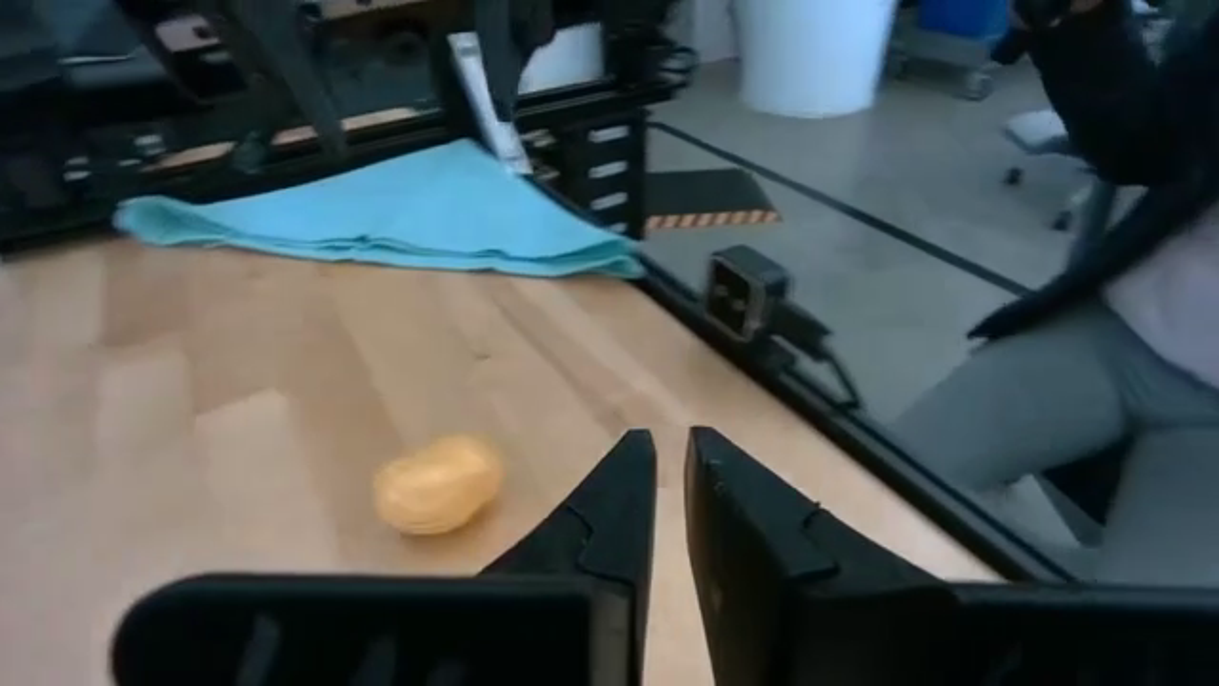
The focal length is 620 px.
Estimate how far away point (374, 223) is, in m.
0.505
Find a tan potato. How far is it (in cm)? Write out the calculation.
Position in the image: (433, 486)
Opposite edges: (379, 516), (501, 459)
Size in pixels = √((501 − 379)² + (516 − 459)²) = 135 px
Real size ≈ 5.6 cm
Distance from the camera = focal length × real size ÷ size in pixels = 620 × 5.6 ÷ 135 = 25.7 cm
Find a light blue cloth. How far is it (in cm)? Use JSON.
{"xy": [433, 210], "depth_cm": 52.2}
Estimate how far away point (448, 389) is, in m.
0.360
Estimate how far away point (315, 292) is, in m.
0.445
